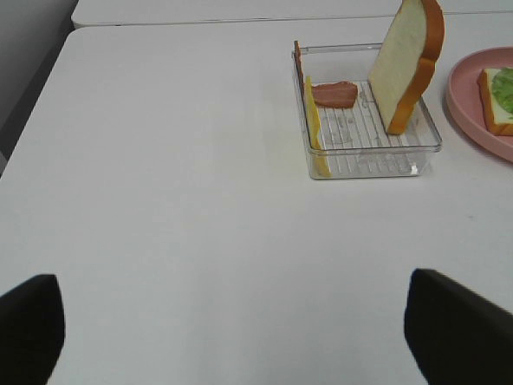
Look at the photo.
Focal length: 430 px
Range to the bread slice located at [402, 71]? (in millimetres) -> 474
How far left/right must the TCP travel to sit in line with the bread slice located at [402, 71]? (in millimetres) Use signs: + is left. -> -191
